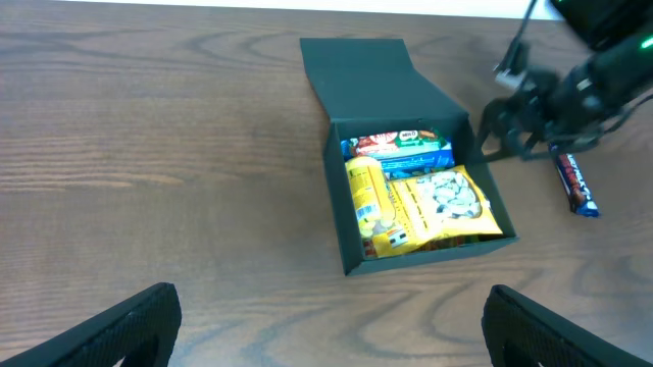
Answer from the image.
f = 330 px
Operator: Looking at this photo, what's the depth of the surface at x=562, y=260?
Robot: Around 47.7 cm
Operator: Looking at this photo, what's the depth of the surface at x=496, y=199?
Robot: Around 42.2 cm
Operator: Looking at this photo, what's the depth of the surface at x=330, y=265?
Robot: Around 41.8 cm
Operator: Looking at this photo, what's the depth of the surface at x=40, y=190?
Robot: Around 39.9 cm
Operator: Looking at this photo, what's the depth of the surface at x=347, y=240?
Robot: Around 40.0 cm
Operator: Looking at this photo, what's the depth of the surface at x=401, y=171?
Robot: Around 44.9 cm
